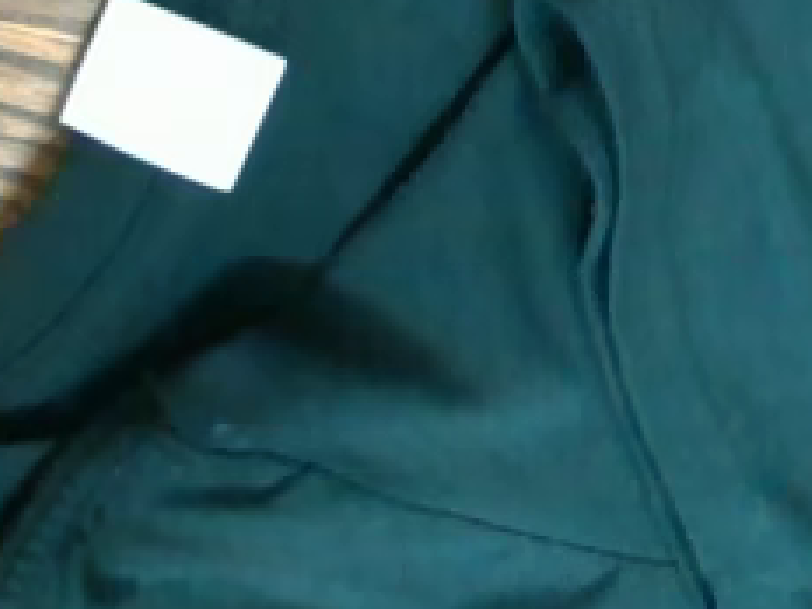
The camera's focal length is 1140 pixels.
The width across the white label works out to 3.5 centimeters.
